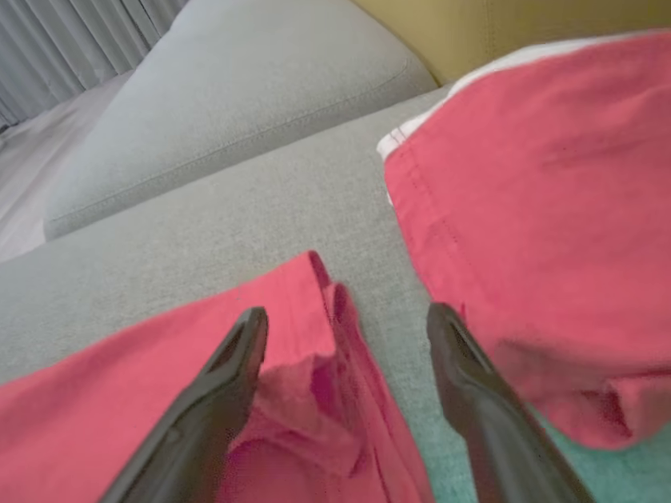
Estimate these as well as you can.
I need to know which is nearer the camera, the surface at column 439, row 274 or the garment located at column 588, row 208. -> The garment located at column 588, row 208
